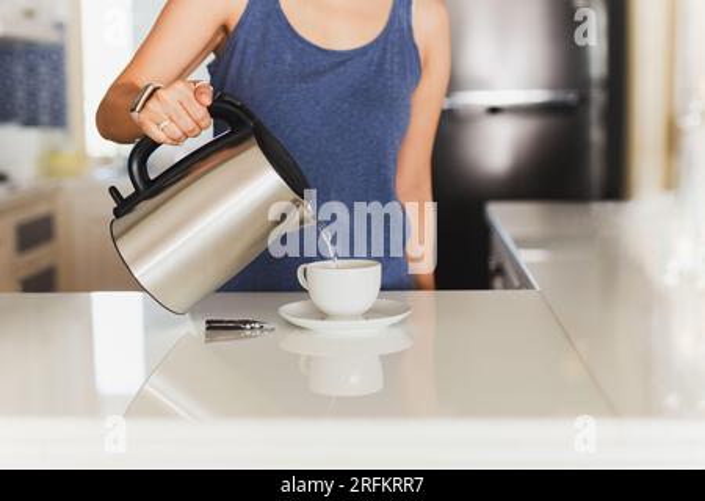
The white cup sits 1.89 metres from the camera.
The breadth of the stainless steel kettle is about 0.23 metres.
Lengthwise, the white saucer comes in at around 0.15 metres.
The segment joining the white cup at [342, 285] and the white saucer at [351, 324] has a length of 0.05 metres.
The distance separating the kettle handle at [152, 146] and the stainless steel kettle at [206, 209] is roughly 0.09 metres.
